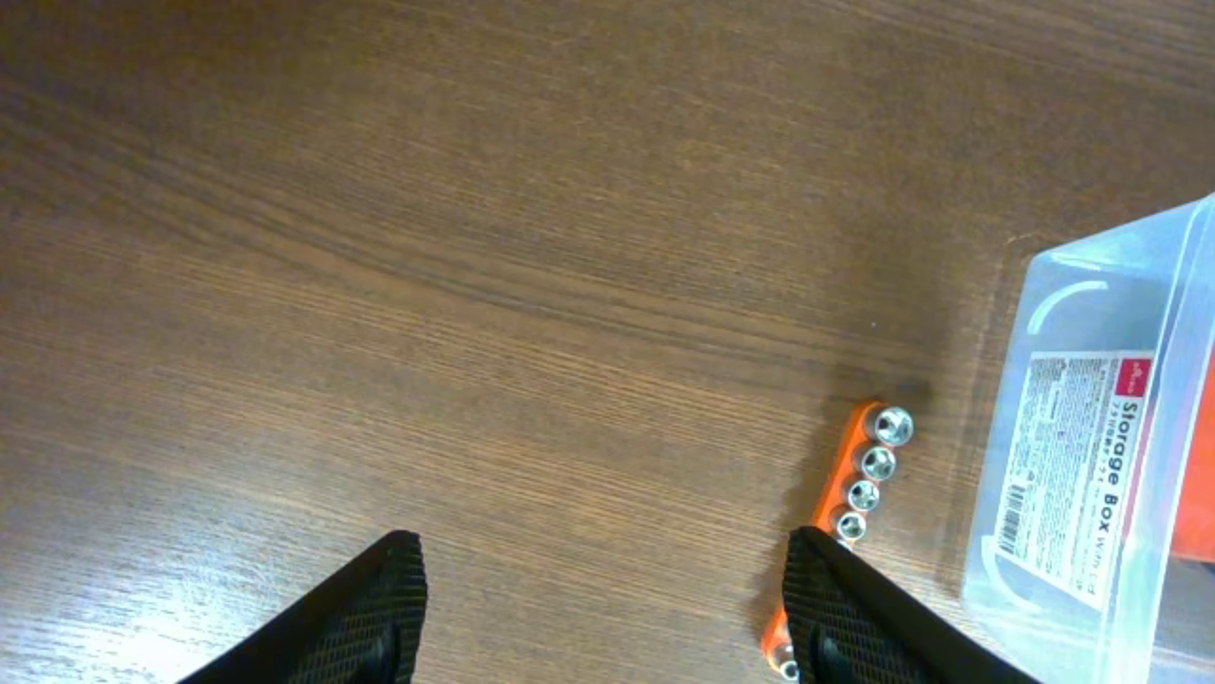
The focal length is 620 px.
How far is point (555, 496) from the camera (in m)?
0.269
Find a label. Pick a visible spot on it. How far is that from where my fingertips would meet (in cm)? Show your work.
Where the fingertips would meet: at (602, 562), depth ≈ 9.5 cm
Label: at (1073, 449), depth ≈ 23.5 cm
Forward = object depth - fingertip depth = 23.5 - 9.5 = 14.0 cm
Right of the fingertips ≈ 18.0 cm
Down from the fingertips ≈ 0.7 cm
Distance = √(forward² + right² + down²) = √(14.0² + 18.0² + 0.7²) = 22.8 cm
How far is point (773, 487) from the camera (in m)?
0.268
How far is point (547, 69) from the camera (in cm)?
27.3
